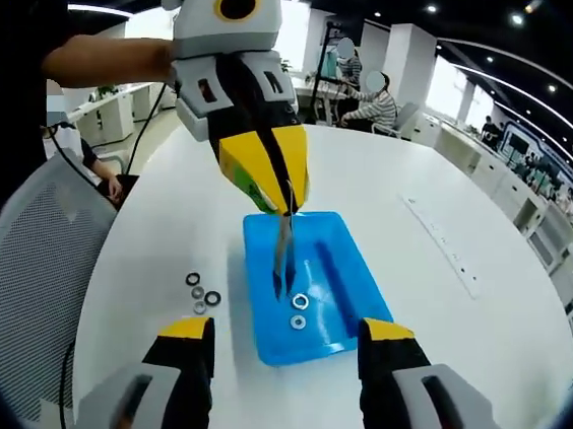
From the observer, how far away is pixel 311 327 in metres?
0.20

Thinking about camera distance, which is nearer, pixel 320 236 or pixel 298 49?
pixel 320 236

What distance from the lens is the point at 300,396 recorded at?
0.14m

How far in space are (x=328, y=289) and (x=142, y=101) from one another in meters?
4.23

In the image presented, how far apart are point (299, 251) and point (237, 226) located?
0.10 meters

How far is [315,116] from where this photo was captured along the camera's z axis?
7.041 ft

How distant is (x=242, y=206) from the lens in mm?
345

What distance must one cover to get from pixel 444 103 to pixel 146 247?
227.44 inches

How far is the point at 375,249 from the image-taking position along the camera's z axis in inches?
11.96

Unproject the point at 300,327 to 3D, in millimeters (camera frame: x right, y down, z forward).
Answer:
(14, 115, 198)

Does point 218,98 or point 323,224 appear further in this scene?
point 323,224

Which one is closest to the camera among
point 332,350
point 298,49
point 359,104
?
point 332,350

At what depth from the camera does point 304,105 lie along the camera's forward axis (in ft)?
8.35

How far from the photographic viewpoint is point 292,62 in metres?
3.32

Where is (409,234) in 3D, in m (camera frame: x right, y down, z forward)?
(0.223, 0.035, 0.342)

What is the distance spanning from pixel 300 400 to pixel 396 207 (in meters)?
0.39

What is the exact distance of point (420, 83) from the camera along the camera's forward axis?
306.6cm

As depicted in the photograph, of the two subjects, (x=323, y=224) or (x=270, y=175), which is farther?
(x=323, y=224)

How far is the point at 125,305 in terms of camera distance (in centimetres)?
18.2

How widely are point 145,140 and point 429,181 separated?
3.09m

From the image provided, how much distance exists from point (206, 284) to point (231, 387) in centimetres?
12.2

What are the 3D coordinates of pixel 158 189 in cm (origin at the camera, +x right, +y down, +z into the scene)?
(-24.4, -5.1, 35.8)

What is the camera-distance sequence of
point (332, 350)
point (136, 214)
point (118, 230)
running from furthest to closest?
point (136, 214)
point (118, 230)
point (332, 350)
